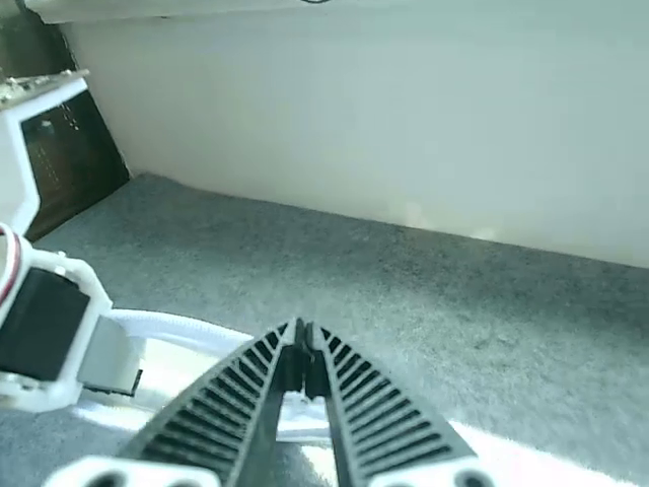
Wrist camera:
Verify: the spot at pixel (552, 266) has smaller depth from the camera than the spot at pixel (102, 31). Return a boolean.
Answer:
True
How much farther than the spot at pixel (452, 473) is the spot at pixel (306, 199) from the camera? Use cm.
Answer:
49.8 cm
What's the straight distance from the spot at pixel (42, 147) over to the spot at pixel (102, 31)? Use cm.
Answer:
19.0 cm
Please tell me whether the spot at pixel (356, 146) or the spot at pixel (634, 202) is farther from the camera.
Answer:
The spot at pixel (356, 146)
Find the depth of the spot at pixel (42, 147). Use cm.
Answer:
63.6 cm
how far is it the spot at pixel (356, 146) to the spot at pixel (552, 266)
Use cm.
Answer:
22.6 cm
